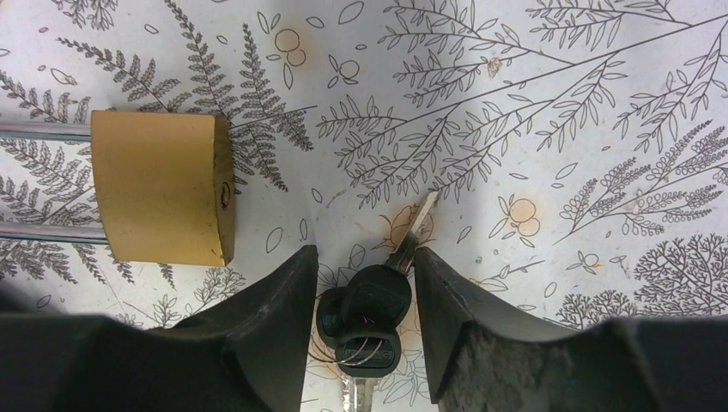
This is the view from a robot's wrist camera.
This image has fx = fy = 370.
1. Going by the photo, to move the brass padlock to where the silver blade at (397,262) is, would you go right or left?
Right.
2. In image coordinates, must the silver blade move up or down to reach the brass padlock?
Up.
